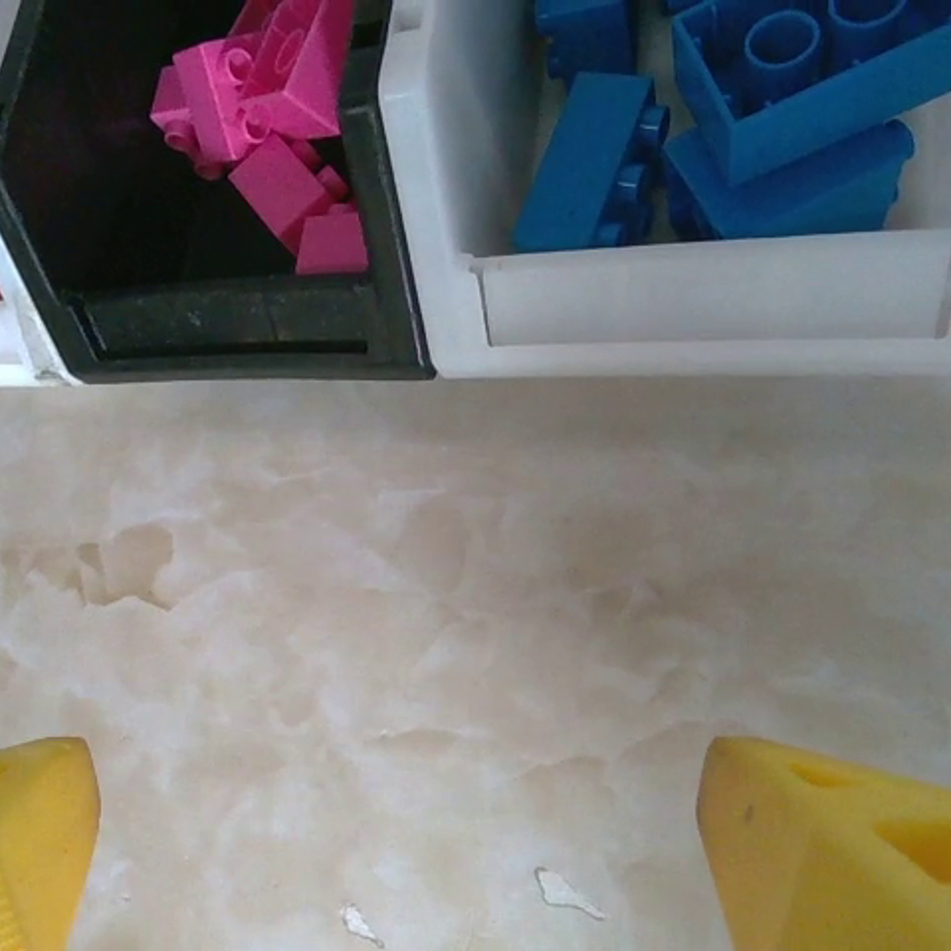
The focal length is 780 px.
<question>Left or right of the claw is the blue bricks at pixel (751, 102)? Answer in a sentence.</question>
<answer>The lateral correction needed for the blue bricks at pixel (751, 102) is to the right.</answer>
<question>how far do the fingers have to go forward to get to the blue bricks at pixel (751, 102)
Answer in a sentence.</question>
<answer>The fingertips would come level with the blue bricks at pixel (751, 102) after a forward move of 10.4 centimetres.</answer>
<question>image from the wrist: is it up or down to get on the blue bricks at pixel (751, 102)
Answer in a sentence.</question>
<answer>To line up on the blue bricks at pixel (751, 102), the camera view shows the gripper should go up.</answer>
